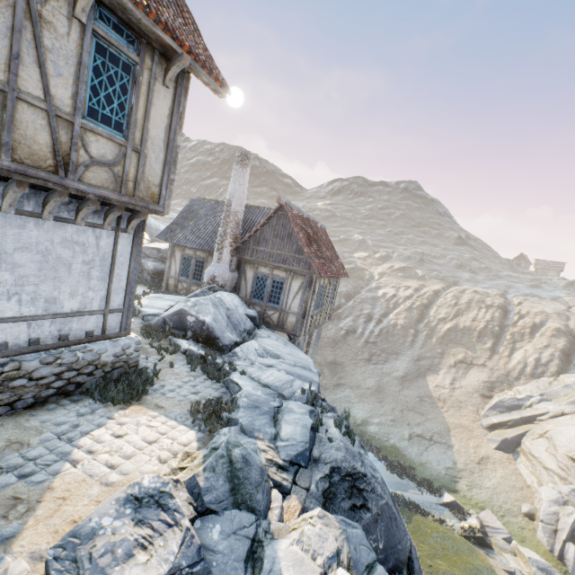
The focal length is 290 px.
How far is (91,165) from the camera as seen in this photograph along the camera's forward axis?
4.86 meters

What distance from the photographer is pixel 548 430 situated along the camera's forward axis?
22.1 meters

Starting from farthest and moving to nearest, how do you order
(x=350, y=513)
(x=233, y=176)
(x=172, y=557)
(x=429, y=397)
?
(x=429, y=397)
(x=233, y=176)
(x=350, y=513)
(x=172, y=557)

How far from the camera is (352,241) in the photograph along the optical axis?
72.4 metres

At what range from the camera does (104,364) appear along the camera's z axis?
632cm

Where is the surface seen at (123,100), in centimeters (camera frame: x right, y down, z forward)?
(-289, -330, 507)

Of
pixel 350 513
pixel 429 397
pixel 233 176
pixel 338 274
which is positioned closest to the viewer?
pixel 350 513

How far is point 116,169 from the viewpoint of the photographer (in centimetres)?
523

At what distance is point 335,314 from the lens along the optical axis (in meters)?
40.5

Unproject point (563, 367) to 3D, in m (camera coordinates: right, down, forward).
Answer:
(29.59, 8.52, 30.80)

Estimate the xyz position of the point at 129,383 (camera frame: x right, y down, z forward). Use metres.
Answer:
(-3.59, 2.18, 6.55)

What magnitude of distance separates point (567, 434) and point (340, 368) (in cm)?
1854

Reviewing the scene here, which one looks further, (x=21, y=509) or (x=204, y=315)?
(x=204, y=315)

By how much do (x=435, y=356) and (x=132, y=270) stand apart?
119 feet

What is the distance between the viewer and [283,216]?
13391mm

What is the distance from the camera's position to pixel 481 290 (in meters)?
47.0

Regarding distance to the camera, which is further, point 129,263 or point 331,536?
point 129,263

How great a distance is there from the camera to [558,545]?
15.4m

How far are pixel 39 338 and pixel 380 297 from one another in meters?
45.3

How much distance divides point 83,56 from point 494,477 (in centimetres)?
2928

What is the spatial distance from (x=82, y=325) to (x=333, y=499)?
19.0ft

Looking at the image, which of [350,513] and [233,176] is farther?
[233,176]

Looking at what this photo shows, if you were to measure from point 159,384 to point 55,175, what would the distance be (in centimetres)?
480
